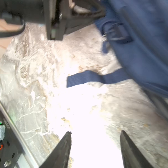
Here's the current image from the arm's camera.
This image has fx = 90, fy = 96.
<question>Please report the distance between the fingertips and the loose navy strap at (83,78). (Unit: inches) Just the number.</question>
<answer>5.0</answer>
